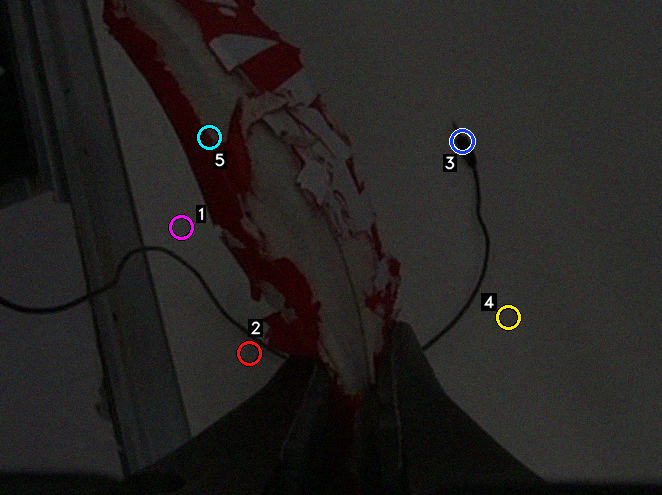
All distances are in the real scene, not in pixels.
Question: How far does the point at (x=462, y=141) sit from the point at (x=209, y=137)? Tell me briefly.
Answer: That's roughly 16.1 inches.

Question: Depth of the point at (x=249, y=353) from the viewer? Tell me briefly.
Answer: Roughly 18.9 inches from the viewpoint.

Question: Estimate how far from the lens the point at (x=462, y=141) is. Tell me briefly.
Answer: It's about 20.1 inches away.

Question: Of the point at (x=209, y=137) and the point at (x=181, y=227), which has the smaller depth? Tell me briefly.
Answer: The point at (x=209, y=137) is nearer.

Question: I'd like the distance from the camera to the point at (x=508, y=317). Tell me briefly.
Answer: Looks like 18.0 inches.

